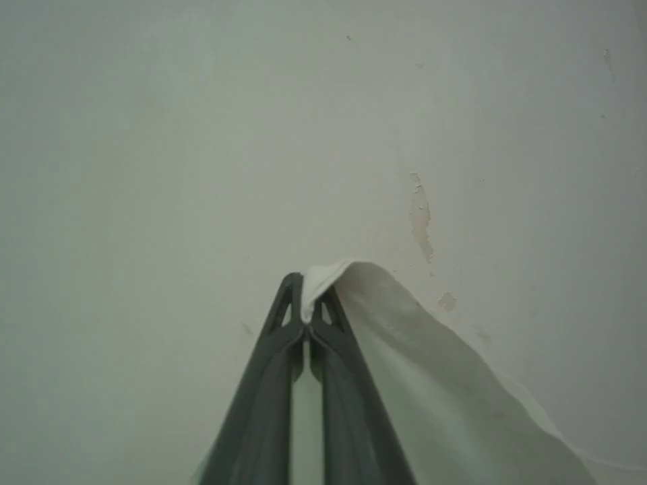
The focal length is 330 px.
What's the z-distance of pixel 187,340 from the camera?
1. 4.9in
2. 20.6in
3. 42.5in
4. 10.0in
4
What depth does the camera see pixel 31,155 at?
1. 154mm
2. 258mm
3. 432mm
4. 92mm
2
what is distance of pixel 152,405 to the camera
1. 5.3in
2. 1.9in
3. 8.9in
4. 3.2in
3
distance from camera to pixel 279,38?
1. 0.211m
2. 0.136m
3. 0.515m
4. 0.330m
4
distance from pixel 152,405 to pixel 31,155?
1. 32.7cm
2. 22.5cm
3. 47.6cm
2
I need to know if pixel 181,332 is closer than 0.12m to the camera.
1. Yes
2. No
2
